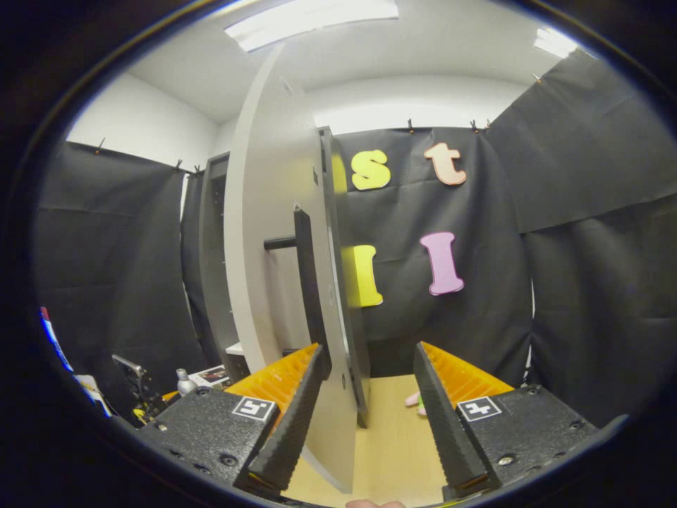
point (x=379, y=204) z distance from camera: 93.7 cm
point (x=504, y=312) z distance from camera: 72.6 cm
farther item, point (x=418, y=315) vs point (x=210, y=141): point (x=210, y=141)
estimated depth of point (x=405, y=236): 89.4 cm
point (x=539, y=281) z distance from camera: 63.7 cm
